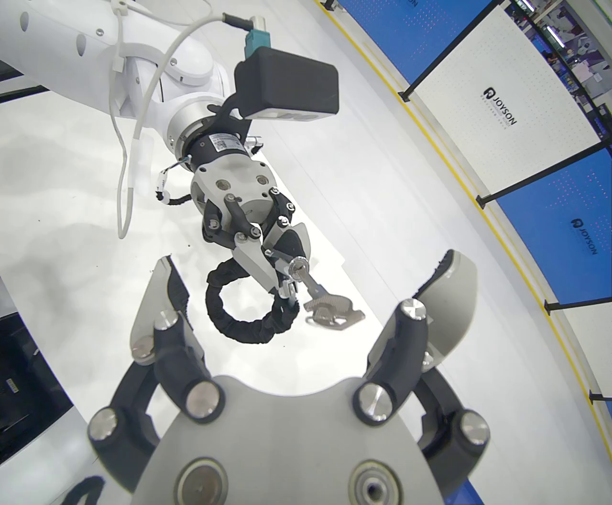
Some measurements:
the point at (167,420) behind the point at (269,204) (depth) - 17.4 cm
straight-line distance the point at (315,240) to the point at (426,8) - 293.0 cm
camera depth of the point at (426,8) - 198.0 cm
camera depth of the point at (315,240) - 59.1 cm
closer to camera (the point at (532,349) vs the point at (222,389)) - the point at (222,389)
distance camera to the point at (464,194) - 234.3 cm
